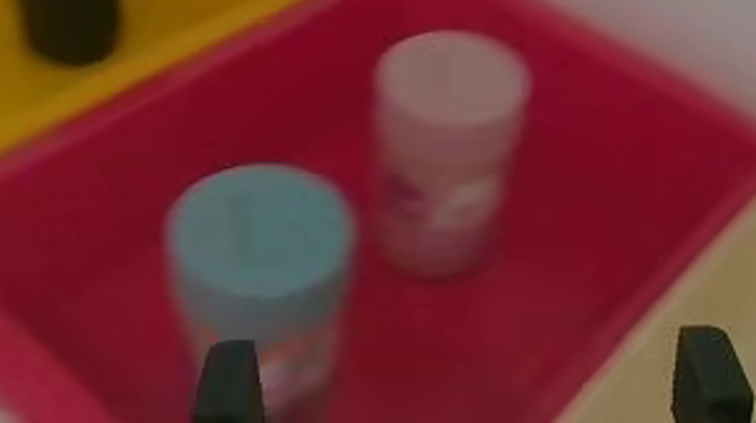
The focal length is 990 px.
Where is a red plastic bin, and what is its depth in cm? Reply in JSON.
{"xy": [31, 255], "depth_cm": 33.8}
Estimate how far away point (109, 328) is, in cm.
35.9
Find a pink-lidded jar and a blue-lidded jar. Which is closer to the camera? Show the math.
Pink-lidded jar: at (452, 89), depth ≈ 34.4 cm
Blue-lidded jar: at (260, 235), depth ≈ 28.5 cm
Compare the depths: 28.5 < 34.4
Closer to the camera: blue-lidded jar
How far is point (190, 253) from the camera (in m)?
0.277
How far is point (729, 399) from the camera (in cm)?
15.6
